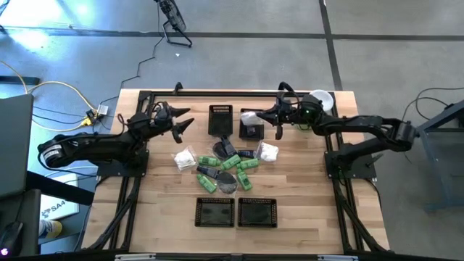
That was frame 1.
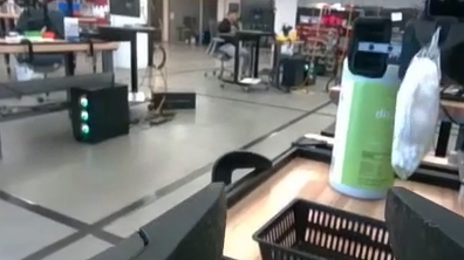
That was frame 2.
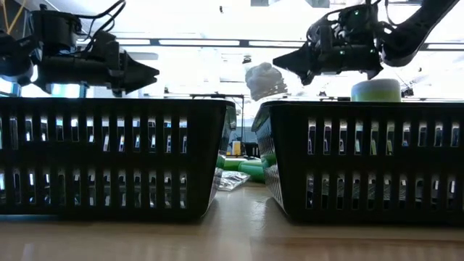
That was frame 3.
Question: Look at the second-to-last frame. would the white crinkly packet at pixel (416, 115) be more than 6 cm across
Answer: nope

